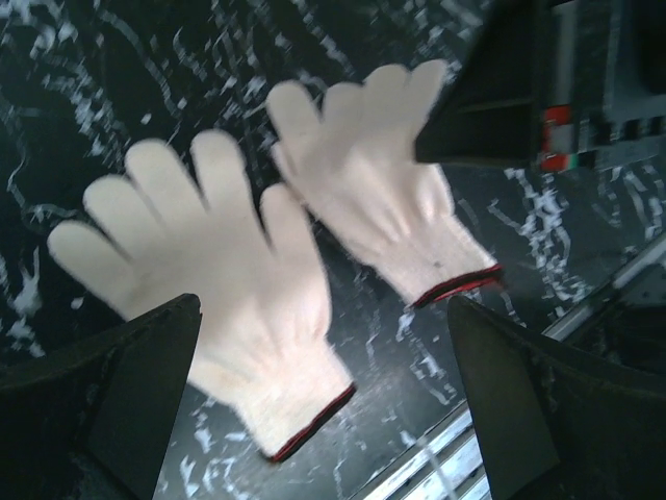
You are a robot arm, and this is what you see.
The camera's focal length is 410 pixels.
The distance from the camera to the white glove at (181, 239) is 26 cm.
Laterally, the white glove at (181, 239) lies away from the gripper tips by 9 cm left.
